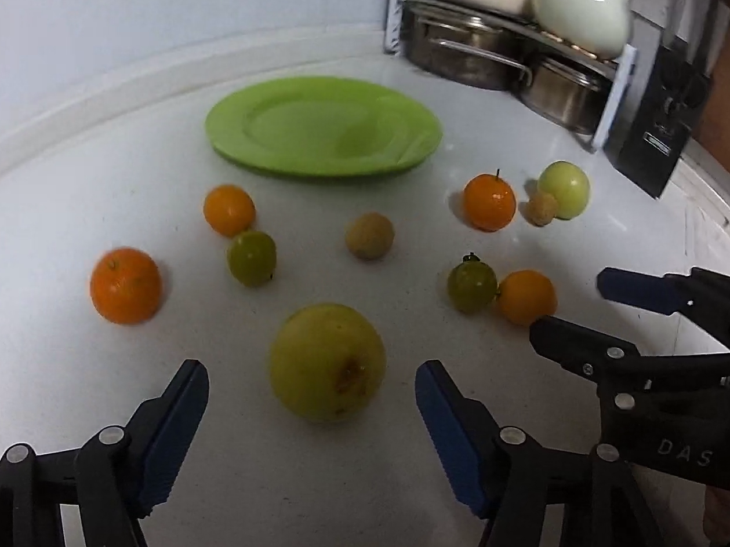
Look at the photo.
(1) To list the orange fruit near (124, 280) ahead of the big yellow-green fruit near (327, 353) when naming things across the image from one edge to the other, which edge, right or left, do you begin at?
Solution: left
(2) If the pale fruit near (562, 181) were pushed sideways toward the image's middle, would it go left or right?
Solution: left
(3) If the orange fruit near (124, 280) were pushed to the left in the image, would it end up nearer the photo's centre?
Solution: no
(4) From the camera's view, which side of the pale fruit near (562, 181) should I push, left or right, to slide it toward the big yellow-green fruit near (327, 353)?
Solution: right
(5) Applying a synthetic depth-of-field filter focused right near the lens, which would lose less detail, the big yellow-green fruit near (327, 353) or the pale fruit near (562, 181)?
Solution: the big yellow-green fruit
